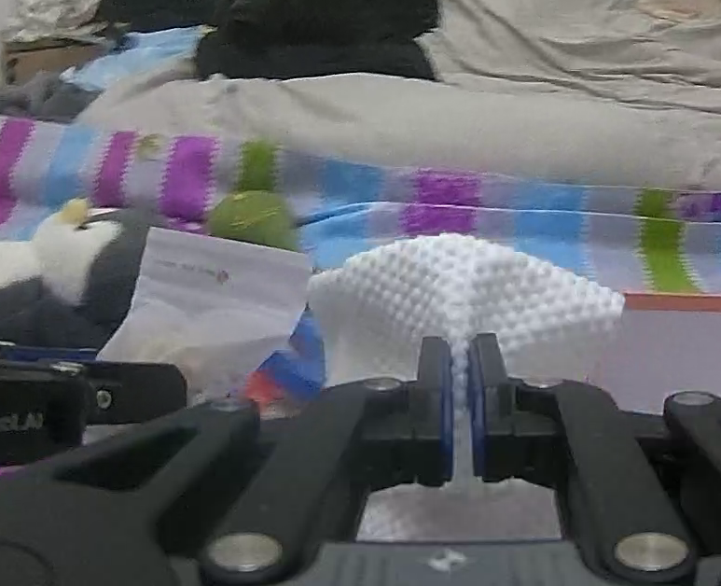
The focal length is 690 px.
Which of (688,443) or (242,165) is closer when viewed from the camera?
(688,443)

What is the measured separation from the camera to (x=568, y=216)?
72.0 cm

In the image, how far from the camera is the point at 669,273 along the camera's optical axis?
0.663 metres

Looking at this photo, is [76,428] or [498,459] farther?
[76,428]

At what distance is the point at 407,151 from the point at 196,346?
616 millimetres

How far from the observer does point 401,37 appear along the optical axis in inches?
44.91

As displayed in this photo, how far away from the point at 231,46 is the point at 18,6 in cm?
110.3

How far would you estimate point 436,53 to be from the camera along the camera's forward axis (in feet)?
3.668

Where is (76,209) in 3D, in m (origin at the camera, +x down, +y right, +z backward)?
(-0.074, -0.283, -0.644)

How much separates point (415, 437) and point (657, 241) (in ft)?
2.234

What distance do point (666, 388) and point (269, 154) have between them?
54.4 cm

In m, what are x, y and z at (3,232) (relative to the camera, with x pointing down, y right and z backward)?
(-0.065, -0.494, -0.862)

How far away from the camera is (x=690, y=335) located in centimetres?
46.4

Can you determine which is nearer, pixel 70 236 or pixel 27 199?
pixel 70 236

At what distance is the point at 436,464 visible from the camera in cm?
9.8

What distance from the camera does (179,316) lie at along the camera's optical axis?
0.787 ft

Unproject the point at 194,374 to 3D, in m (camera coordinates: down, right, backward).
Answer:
(0.027, -0.054, -0.220)

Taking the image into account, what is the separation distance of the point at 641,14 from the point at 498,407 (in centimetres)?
124.0

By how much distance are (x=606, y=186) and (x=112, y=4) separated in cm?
165.1

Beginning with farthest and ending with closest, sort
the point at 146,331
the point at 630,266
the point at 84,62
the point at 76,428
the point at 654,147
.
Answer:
the point at 84,62 → the point at 654,147 → the point at 630,266 → the point at 146,331 → the point at 76,428

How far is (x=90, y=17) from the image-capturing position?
1828 millimetres

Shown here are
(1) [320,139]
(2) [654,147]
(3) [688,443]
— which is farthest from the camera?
(1) [320,139]

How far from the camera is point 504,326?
0.151 m
